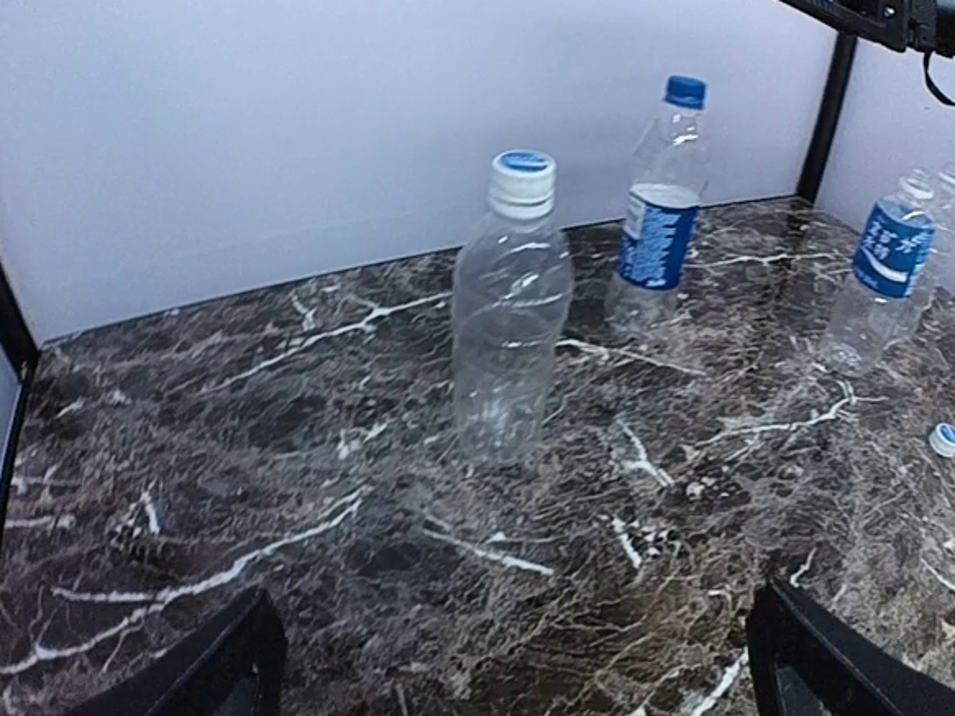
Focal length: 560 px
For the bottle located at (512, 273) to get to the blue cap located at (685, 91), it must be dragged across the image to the right.
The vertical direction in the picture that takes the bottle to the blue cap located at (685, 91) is up.
